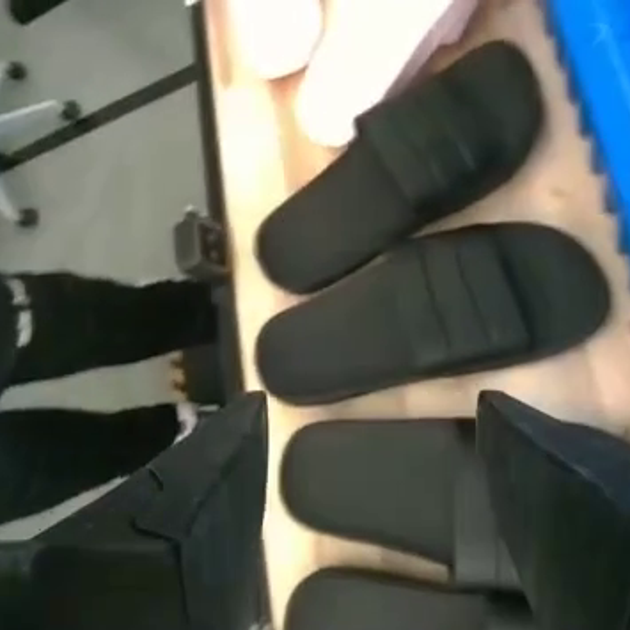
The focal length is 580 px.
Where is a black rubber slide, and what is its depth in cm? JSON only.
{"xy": [442, 144], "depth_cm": 41.6}
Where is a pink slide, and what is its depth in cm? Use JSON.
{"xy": [382, 38], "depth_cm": 46.2}
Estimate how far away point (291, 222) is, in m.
0.493
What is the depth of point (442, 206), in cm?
43.6
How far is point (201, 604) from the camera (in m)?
0.068
